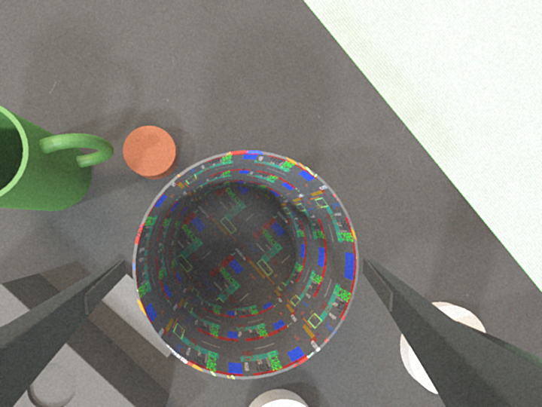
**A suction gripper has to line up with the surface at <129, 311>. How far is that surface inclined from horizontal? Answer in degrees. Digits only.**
0

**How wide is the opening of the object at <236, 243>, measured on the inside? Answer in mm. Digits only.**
120

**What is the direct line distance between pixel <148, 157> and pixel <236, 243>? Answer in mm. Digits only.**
115

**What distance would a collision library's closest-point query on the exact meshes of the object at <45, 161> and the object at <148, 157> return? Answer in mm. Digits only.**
11

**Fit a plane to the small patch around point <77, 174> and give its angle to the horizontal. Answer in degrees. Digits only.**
90

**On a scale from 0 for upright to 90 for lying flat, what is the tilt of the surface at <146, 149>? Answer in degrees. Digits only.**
90

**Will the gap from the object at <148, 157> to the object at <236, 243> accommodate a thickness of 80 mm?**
no

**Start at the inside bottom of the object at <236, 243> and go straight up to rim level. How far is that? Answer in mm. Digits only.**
154

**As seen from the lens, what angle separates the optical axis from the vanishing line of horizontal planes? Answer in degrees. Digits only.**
81

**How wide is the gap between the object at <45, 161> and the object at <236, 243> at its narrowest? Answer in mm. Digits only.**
72

